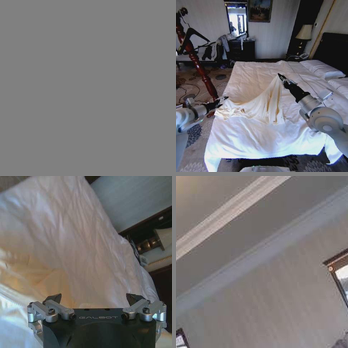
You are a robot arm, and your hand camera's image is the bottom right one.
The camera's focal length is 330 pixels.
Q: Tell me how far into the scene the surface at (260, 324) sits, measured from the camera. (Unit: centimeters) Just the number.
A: 417.7
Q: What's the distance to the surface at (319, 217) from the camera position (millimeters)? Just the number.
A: 3850
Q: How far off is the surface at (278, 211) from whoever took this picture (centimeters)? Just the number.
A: 353.0
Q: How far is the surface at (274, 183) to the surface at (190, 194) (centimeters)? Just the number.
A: 73.4
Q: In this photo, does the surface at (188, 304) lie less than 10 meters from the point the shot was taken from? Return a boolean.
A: True
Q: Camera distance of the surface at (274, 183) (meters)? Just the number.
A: 3.042
